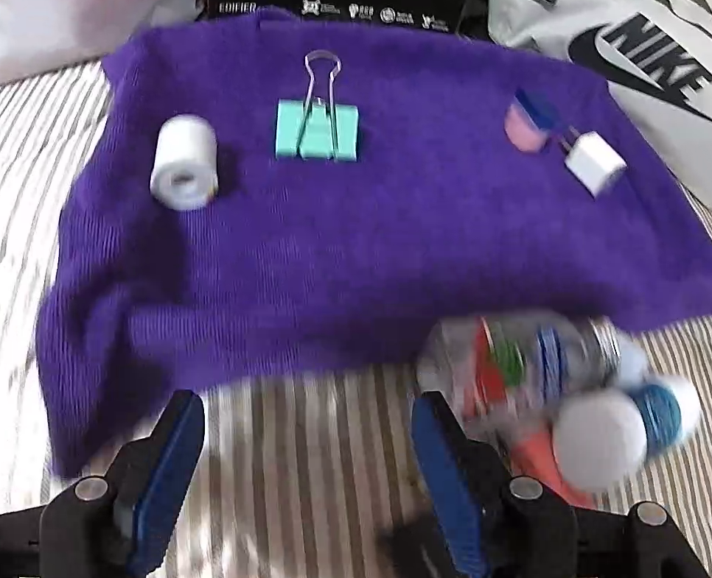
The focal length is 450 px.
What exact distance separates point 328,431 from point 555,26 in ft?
1.130

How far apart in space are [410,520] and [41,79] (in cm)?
34.3

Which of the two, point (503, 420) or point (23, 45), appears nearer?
point (503, 420)

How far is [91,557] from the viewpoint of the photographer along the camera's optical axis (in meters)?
0.052

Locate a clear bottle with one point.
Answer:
(529, 364)

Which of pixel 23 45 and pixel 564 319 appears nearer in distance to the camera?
pixel 564 319

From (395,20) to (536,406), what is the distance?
315mm

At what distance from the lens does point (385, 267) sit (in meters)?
0.195

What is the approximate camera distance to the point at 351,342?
15.1cm

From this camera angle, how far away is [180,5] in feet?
0.885

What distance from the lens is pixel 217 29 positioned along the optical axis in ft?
0.748

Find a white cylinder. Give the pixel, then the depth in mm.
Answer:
(603, 441), 135 mm

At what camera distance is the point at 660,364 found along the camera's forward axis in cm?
20.3

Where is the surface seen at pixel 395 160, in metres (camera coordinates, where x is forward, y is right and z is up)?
(0.233, 0.022, 0.068)

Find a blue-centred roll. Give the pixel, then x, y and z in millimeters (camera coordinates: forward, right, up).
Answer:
(665, 413), at (141, 121, -48)

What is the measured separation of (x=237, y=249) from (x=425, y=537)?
134mm

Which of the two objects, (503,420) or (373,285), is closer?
(503,420)

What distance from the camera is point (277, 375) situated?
0.522ft

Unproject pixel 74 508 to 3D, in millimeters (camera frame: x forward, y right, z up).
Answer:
(61, -48, -39)

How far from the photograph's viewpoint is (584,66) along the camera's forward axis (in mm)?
299

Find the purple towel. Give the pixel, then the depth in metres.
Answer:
[315, 245], 0.195 metres
